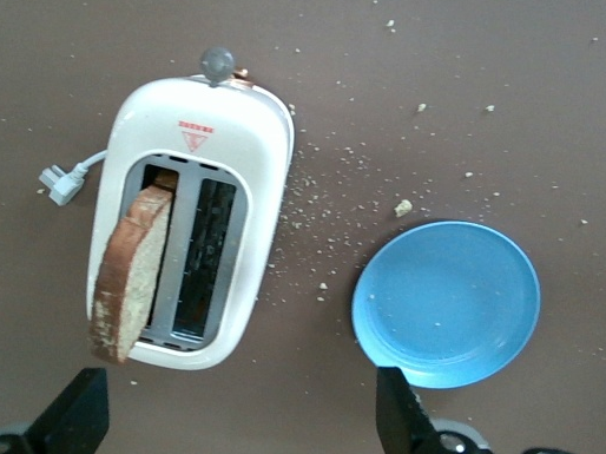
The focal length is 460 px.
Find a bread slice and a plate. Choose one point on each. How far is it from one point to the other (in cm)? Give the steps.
Bread slice: pixel (129, 272), depth ≈ 26.4 cm
Plate: pixel (448, 298), depth ≈ 50.2 cm
Difference across the image ≈ 28.4 cm
Depth difference = 50.2 - 26.4 = 23.8 cm
Total distance = √(difference across the image² + depth difference²) = √(28.4² + 23.8²) = 37.1 cm
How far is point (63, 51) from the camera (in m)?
0.451
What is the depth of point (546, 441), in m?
0.552
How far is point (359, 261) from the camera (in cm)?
50.0
